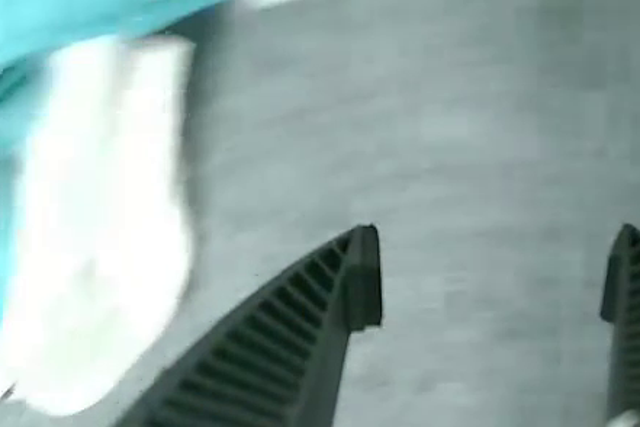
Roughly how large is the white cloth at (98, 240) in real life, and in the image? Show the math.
Real span ≈ 13.7 cm
Edges: (54, 415), (151, 38)
Span in pixels = √((151 − 54)² + (415 − 38)²) = 389 px
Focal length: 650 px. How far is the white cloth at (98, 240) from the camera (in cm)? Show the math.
Distance from the camera = focal length × real span / span in pixels = 650 × 13.7 / 389 = 22.9 cm
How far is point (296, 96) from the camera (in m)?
0.241
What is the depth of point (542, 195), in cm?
24.5
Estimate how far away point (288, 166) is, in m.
0.243
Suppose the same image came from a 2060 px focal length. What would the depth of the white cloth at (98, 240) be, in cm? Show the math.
Distance from the camera = focal length × real span / span in pixels = 2060 × 13.7 / 389 = 72.6 cm
